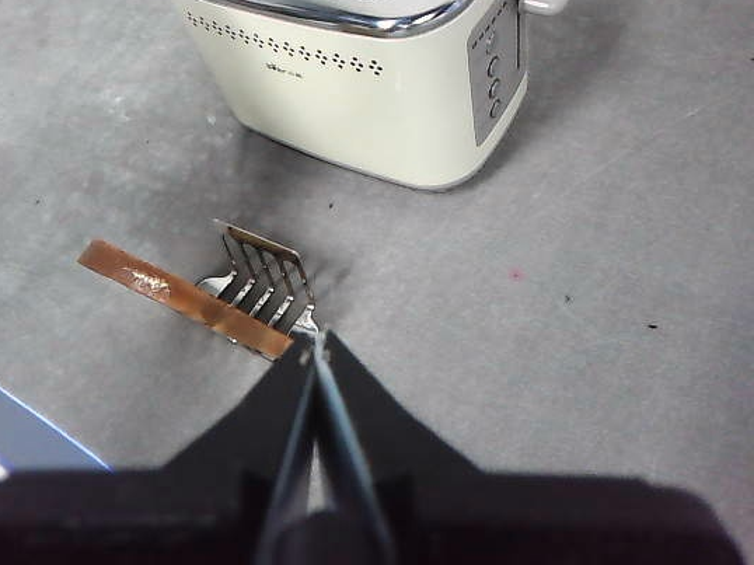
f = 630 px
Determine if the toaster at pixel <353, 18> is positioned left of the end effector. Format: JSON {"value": false}
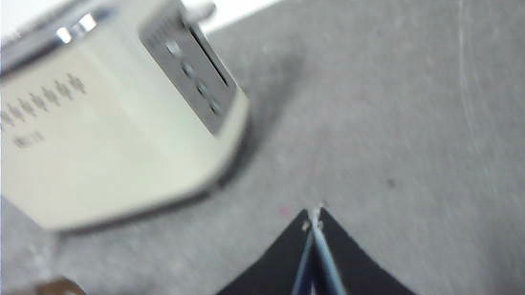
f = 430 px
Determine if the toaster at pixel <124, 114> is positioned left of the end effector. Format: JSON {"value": true}
